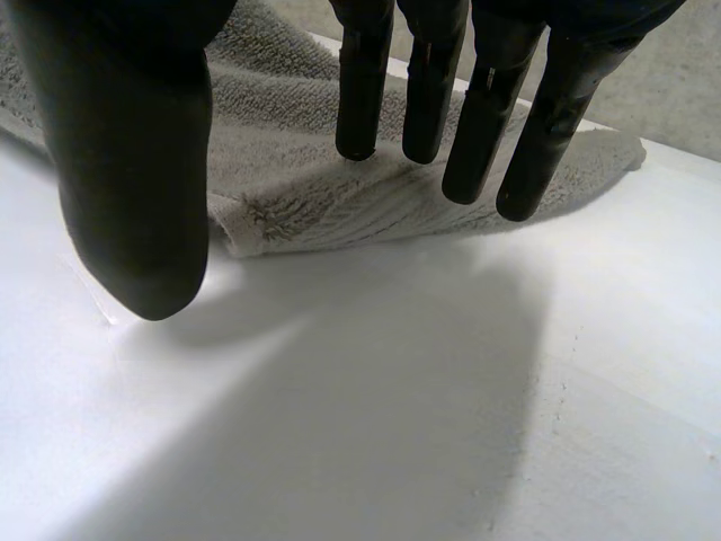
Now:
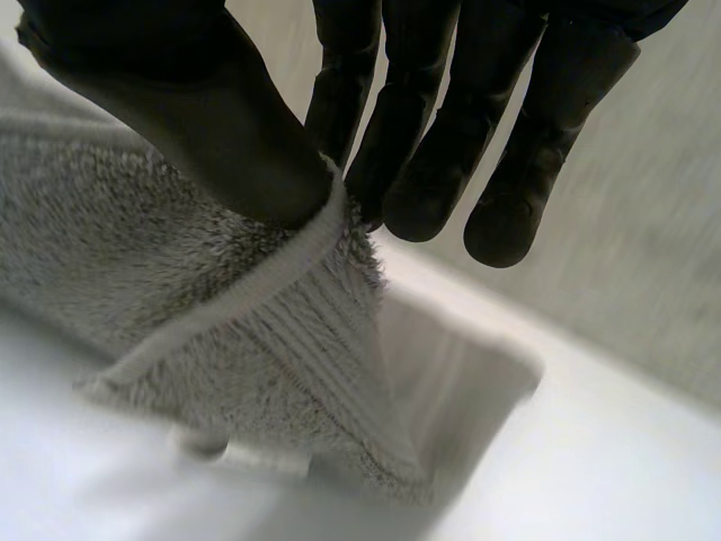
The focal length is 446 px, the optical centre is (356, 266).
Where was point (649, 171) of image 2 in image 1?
out of view
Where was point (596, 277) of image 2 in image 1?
[686, 73]
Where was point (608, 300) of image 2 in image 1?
[701, 96]
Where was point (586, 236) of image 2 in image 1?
[674, 26]
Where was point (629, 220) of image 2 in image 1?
out of view
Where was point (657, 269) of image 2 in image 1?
out of view
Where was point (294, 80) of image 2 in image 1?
out of view
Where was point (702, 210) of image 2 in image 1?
out of view
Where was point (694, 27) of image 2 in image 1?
out of view
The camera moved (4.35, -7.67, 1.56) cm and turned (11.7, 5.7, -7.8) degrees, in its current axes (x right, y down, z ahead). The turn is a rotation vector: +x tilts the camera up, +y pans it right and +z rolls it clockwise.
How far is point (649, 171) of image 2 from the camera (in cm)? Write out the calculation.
In image 1: out of view, so can't triangulate
Depth ≈ 51.8 cm
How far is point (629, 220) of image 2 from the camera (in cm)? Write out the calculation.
In image 1: out of view, so can't triangulate
Depth ≈ 53.5 cm
